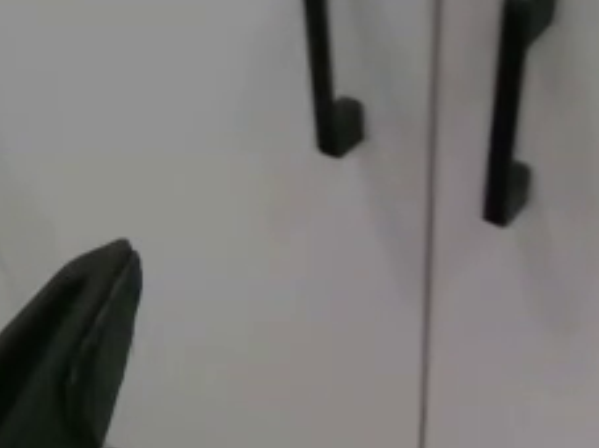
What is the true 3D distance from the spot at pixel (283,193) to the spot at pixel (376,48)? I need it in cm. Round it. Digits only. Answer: 11
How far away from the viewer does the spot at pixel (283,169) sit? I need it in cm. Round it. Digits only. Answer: 43
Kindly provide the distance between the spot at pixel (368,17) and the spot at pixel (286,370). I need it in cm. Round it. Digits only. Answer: 27
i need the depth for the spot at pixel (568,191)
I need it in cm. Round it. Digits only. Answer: 33
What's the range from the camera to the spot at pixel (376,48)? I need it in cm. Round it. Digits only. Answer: 35
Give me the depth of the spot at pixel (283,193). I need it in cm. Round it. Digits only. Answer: 44
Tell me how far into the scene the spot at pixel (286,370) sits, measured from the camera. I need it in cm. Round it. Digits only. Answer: 55
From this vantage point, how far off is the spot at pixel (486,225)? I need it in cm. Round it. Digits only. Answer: 37
